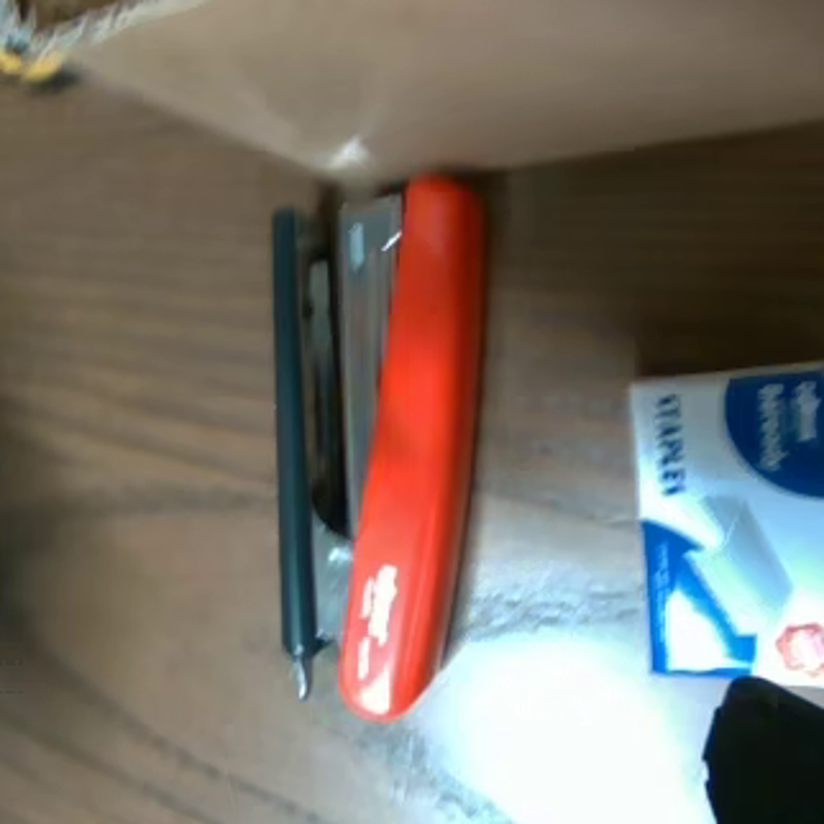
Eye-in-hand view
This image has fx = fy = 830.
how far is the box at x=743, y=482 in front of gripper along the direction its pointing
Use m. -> About 0.048 m.
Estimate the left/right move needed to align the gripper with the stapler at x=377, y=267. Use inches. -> 0.6 in right.
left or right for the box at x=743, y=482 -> Right.
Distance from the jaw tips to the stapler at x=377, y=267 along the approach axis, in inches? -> About 3.3 in.
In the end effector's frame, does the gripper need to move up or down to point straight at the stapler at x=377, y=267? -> Up.
